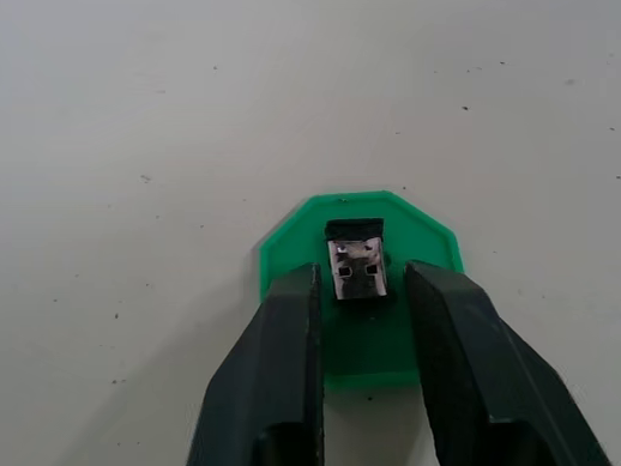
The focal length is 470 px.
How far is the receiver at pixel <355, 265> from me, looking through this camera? About 4.1 inches
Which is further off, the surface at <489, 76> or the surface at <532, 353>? The surface at <489, 76>
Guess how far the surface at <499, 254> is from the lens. About 4.5 inches
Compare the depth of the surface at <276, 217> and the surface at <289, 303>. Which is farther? The surface at <276, 217>
